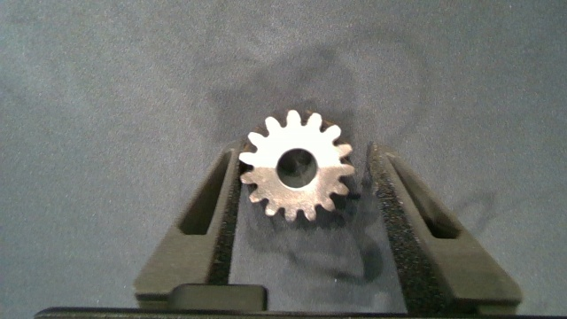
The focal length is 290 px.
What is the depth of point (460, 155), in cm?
13.3
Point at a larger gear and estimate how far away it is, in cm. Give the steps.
Pixel: (298, 147)
Endpoints: (251, 165), (350, 165)
Size in the image = 350 - 251 = 99 px
Real size ≈ 3.8 cm
Distance = focal length × real size / size in the image = 290 × 3.8 / 99 = 11.1 cm
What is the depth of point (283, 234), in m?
0.139
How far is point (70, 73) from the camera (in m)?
0.121
